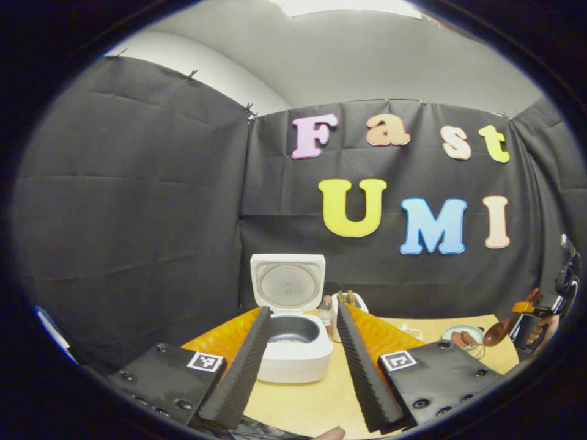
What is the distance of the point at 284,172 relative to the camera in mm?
1225

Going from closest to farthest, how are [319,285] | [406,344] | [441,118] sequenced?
[406,344], [319,285], [441,118]

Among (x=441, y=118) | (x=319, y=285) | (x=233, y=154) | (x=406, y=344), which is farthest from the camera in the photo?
(x=233, y=154)

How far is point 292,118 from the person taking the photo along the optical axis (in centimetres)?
127.5

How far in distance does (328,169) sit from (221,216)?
723 millimetres

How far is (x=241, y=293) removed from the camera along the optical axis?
4.059 ft

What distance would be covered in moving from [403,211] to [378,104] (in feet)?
2.760

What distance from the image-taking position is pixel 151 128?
0.683 metres

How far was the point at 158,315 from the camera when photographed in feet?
2.211

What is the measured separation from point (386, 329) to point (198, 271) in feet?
3.520

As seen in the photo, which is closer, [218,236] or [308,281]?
[308,281]

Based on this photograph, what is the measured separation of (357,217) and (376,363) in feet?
3.280

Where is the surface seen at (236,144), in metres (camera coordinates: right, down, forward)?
(-0.424, -0.629, 1.296)

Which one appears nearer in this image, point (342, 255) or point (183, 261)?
point (183, 261)

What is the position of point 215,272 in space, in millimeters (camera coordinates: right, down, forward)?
(-468, 350, 1062)

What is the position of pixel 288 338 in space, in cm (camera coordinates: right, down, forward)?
(-2.7, 53.9, 64.7)

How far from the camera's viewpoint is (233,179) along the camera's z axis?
126.1 centimetres

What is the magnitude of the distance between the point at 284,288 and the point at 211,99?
4.590ft

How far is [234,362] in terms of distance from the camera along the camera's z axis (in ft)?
0.220

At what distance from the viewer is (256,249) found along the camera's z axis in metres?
1.229

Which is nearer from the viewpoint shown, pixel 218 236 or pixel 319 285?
pixel 319 285

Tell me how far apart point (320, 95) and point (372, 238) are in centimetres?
313.5

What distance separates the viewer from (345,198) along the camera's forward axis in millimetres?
1029
